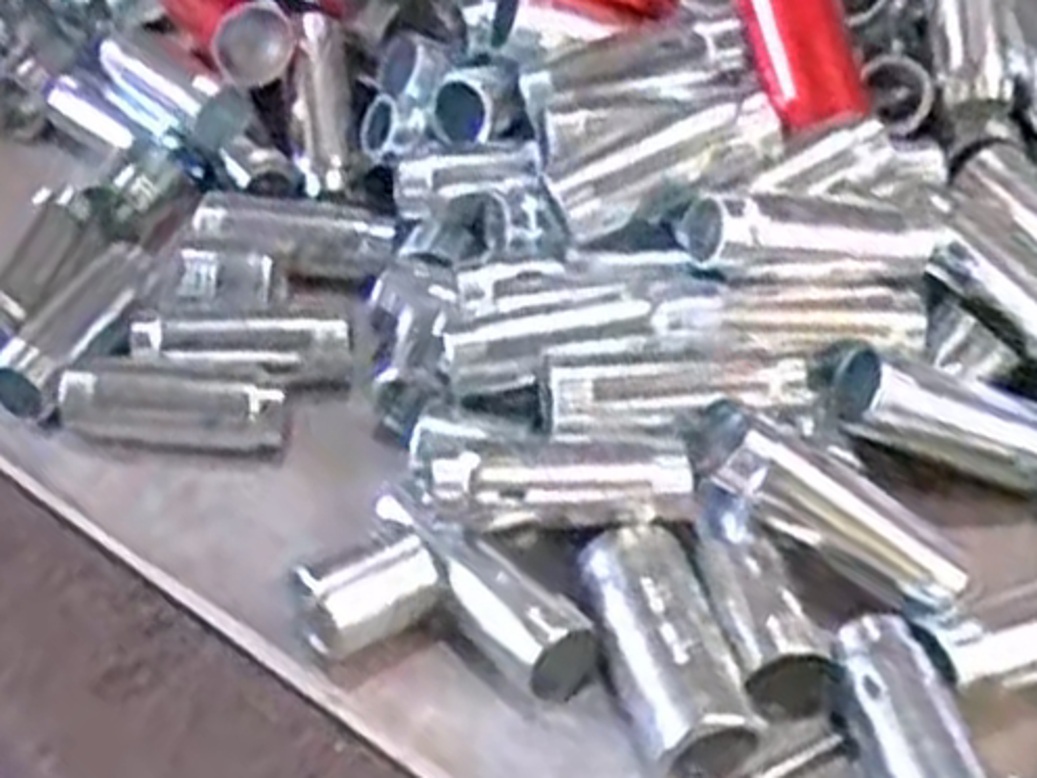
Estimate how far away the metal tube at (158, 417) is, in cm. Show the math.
Edges: (56, 400), (288, 424)
Actual size ≈ 7.1 cm
Apparent size = √((288 − 56)² + (424 − 400)²) = 233 px
Focal length ≈ 1570 px
Depth = focal length × actual size / apparent size = 1570 × 7.1 / 233 = 47.8 cm
